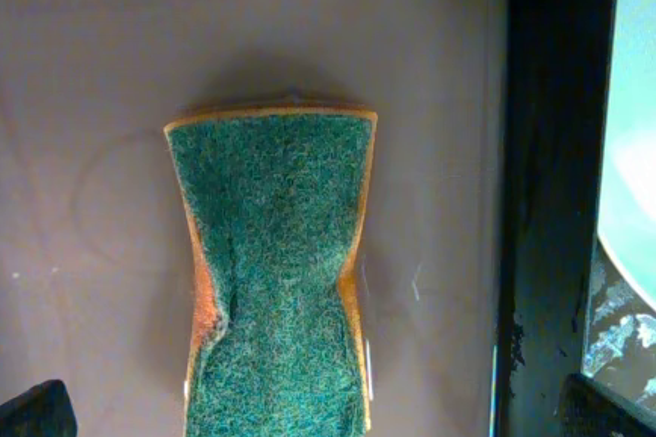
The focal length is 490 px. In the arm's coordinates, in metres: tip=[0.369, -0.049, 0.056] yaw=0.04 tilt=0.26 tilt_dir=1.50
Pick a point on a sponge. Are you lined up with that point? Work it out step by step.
Sponge: at (274, 285)
Going straight down, the gripper lands at: (311, 332)
Offset right in the picture ≈ -0.009 m
Offset up in the picture ≈ 0.013 m
Picture right, in the arm's axes = (cos(yaw), sin(yaw)) = (cos(0.04), sin(0.04)) = (0.999, 0.040)
Picture up, in the arm's axes = (-sin(yaw), cos(yaw)) = (-0.040, 0.999)
Move = offset right × picture right + offset up × picture up = -0.009 × (0.999, 0.040) + 0.013 × (-0.040, 0.999) = (-0.010, 0.013) m
Target = tip + move = (0.369, -0.049) + (-0.010, 0.013) = (0.359, -0.036) m
Length of the move = √((-0.010)² + 0.013²) = 0.016 m
Lined up (within 0.02 m)? 0.016 < 0.02, so yes
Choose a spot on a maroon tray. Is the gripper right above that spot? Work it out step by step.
Maroon tray: at (30, 185)
Going straight down, the gripper lands at: (311, 332)
Offset right in the picture ≈ -0.082 m
Offset up in the picture ≈ 0.036 m
Picture right, in the arm's axes = (cos(yaw), sin(yaw)) = (cos(0.04), sin(0.04)) = (0.999, 0.040)
Picture up, in the arm's axes = (-sin(yaw), cos(yaw)) = (-0.040, 0.999)
Move = offset right × picture right + offset up × picture up = -0.082 × (0.999, 0.040) + 0.036 × (-0.040, 0.999) = (-0.083, 0.033) m
Target = tip + move = (0.369, -0.049) + (-0.083, 0.033) = (0.286, -0.016) m
Length of the move = √((-0.083)² + 0.033²) = 0.089 m
Lined up (within 0.02 m)? 0.089 ≥ 0.02, so no
